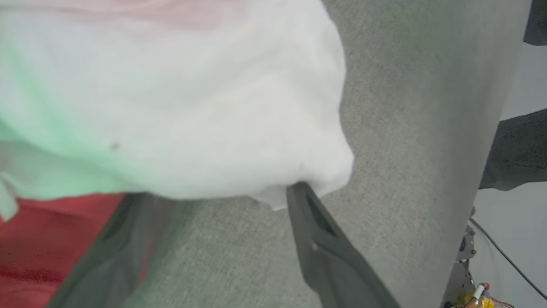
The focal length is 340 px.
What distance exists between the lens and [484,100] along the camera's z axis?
25.3cm

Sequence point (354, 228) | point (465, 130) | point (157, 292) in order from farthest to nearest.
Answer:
point (465, 130)
point (354, 228)
point (157, 292)

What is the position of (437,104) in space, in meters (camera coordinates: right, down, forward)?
(0.100, -0.031, 0.223)

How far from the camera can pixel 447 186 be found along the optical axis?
0.23 m

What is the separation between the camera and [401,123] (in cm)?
20.4

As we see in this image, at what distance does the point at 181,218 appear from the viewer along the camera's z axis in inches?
5.07

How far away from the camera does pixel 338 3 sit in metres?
0.18

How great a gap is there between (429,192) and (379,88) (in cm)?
7.1

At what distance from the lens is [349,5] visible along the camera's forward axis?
0.18 metres

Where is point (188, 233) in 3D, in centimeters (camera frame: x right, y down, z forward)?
(-3.3, 3.1, 13.1)

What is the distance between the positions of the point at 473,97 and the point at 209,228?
20.6cm

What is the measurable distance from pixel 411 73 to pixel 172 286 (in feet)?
0.57

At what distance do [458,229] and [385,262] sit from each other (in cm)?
7.1

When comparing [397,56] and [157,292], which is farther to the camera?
[397,56]

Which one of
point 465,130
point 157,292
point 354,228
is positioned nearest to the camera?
point 157,292

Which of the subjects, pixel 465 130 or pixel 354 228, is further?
pixel 465 130

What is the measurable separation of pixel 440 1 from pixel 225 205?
19.5cm

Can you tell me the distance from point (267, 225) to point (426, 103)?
130 millimetres

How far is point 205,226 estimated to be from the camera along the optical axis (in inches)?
5.29

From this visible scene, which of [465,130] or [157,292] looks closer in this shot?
[157,292]

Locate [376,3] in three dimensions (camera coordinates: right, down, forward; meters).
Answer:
(0.057, -0.085, 0.196)

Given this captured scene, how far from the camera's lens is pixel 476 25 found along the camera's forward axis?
249 millimetres

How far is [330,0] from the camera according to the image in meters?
0.18
